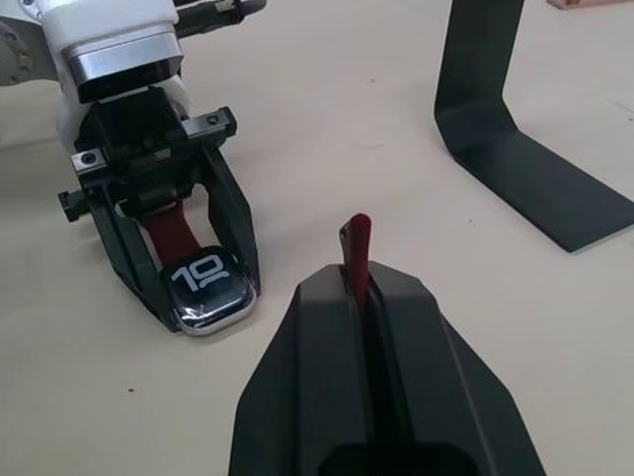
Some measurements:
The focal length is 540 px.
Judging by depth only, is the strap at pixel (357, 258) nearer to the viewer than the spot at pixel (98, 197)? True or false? True
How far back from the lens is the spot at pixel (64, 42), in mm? Looks like 207 millimeters.
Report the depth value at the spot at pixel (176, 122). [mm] 243 millimeters or so.
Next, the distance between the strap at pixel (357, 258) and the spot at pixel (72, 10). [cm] They're about 18.8 centimeters apart.
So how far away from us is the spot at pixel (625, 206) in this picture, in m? The camera is 0.285 meters from the spot at pixel (625, 206).
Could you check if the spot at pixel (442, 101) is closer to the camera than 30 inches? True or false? True
